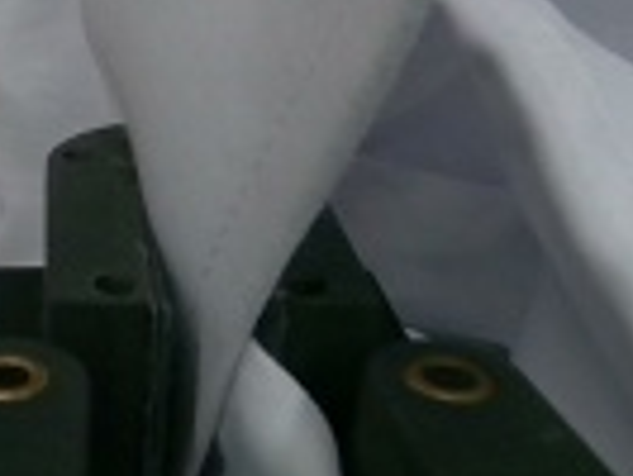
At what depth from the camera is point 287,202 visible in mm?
79

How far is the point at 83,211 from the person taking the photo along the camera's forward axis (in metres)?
0.09

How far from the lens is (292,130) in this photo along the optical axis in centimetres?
7.9

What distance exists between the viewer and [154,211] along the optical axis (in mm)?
88

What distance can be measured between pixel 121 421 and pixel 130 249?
0.01 m

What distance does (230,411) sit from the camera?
80 mm

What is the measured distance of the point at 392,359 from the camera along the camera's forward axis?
0.08m

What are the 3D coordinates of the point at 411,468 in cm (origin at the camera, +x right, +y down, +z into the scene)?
(0.5, 1.4, 6.9)

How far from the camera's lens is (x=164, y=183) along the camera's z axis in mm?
88

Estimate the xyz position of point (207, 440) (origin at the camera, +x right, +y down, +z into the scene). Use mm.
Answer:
(-9, 15, 80)

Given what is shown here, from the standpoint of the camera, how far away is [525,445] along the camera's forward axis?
0.07 meters

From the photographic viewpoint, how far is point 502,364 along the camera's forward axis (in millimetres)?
80

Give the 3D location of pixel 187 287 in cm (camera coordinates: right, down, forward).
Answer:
(-1.1, 0.4, 8.4)
